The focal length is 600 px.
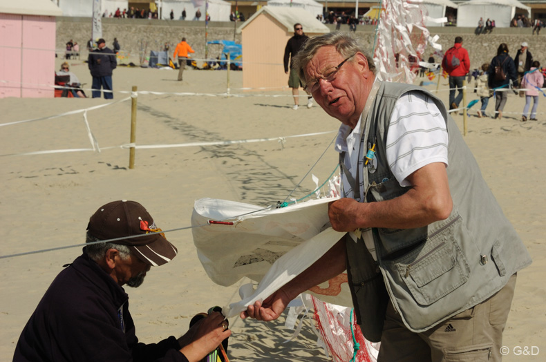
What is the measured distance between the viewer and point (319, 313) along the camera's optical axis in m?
3.51

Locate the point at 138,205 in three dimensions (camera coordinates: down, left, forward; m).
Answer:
(0.10, 0.52, 2.34)

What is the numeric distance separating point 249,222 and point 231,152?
762 centimetres

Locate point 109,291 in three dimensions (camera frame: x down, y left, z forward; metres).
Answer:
(0.40, 0.58, 2.14)

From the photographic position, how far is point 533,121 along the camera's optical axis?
13211 millimetres

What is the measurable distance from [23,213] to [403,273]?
18.2 feet

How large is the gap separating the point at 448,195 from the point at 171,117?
11.6 metres

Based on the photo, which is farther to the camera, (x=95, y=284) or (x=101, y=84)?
(x=101, y=84)

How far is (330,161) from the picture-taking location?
911 cm

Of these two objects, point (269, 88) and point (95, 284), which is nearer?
point (95, 284)

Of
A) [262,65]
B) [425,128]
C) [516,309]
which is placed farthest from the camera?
[262,65]

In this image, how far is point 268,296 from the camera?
223cm

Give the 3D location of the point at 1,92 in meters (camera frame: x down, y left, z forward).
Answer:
(-2.16, 6.62, 14.61)

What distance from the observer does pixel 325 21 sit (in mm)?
43375

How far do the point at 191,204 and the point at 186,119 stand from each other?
6130mm

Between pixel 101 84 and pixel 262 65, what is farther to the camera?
pixel 262 65

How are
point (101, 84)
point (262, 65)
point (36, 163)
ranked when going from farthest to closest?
1. point (262, 65)
2. point (101, 84)
3. point (36, 163)

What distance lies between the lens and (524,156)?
9.66 metres

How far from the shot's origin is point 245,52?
18.3 m

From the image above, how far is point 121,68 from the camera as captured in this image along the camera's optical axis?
3066cm

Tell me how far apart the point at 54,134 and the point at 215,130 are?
116 inches

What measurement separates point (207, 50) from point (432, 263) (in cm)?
3970

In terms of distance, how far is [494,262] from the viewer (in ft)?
6.27
